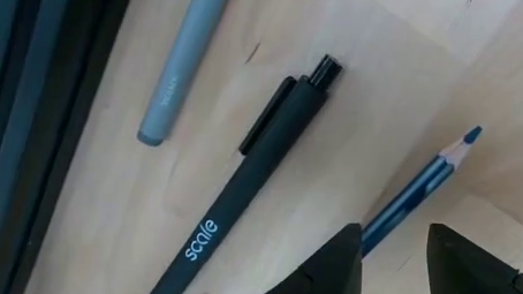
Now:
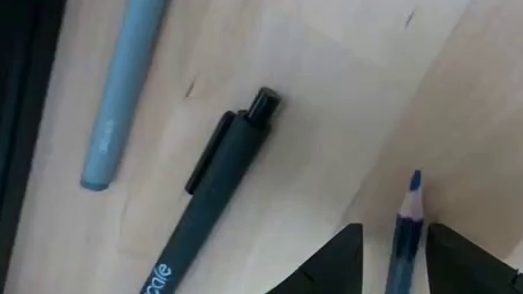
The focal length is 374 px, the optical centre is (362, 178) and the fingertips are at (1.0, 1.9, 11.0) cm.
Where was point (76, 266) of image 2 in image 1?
[120, 220]
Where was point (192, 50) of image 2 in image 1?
[261, 14]
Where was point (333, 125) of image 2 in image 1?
[388, 95]
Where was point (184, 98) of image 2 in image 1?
[247, 61]
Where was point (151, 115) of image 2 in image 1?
[213, 75]
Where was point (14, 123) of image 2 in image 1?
[82, 72]
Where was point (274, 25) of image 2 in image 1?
out of view
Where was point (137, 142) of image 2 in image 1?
[196, 100]
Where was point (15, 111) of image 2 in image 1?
[85, 59]
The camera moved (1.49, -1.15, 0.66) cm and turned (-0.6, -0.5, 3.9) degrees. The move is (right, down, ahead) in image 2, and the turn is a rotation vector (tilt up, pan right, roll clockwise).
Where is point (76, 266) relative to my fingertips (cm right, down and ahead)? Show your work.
In image 1: (120, 220)
Lens distortion: small
Corrected for the turn = (120, 220) rotated by (0.6, 0.5, -3.9) degrees = (128, 232)
Shift in x = 128 − 76 = 52 px
Pixels from centre = 128 − 362 = -234 px
Depth = (focal length × move right − pixels from centre × move ahead) ÷ shift = (374 × 1.49 − (-234) × 0.66) ÷ 52 = (557.26 − (-154.44)) ÷ 52 = 711.7 ÷ 52 = 13.7 cm
Right of the camera = (x − centre x) × depth ÷ focal length = (76 − 362) × 13.7 ÷ 374 = -10.5 cm
Down from the camera = (y − centre y) × depth ÷ focal length = (266 − 178) × 13.7 ÷ 374 = 3.2 cm
From the fingertips = (right, down, depth) − fingertips = (-10.5, 3.2, 13.7) − (1.0, 1.9, 11.0) = (-11.5, 1.3, 2.7) cm
Would the fingertips close on that exact spot? no
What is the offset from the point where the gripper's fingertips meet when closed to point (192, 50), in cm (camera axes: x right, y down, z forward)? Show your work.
In image 1: (261, 14)
Lens distortion: small
Corrected for the turn = (261, 14) rotated by (0.6, 0.5, -3.9) degrees = (253, 17)
Shift in x = 253 − 192 = 61 px
Pixels from centre = 253 − 362 = -109 px
Depth = (focal length × move right − pixels from centre × move ahead) ÷ shift = (374 × 1.49 − (-109) × 0.66) ÷ 61 = (557.26 − (-71.94)) ÷ 61 = 629.2 ÷ 61 = 10.3 cm
Right of the camera = (x − centre x) × depth ÷ focal length = (192 − 362) × 10.3 ÷ 374 = -4.7 cm
Down from the camera = (y − centre y) × depth ÷ focal length = (50 − 178) × 10.3 ÷ 374 = -3.5 cm
From the fingertips = (right, down, depth) − fingertips = (-4.7, -3.5, 10.3) − (1.0, 1.9, 11.0) = (-5.7, -5.4, -0.7) cm
Would the fingertips close on that exact spot? no
